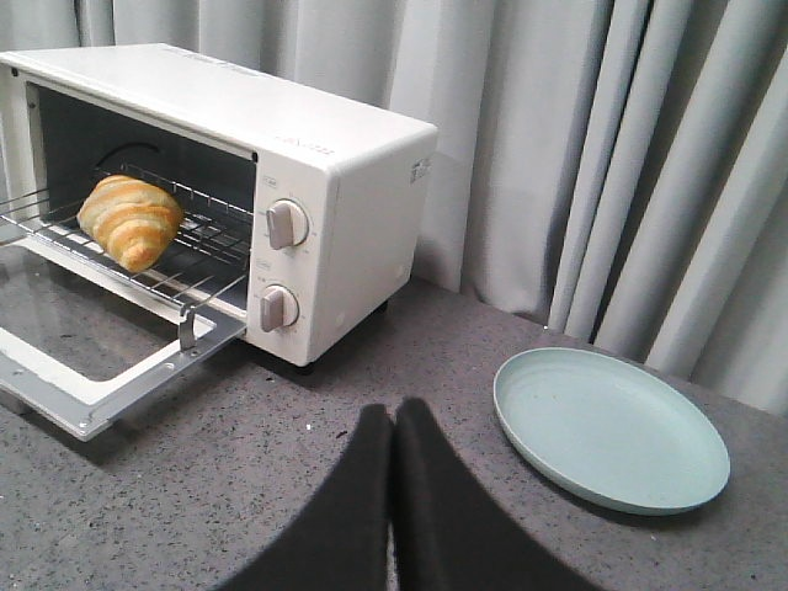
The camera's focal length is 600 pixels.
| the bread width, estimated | 84 mm |
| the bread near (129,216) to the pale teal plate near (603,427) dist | 454 mm |
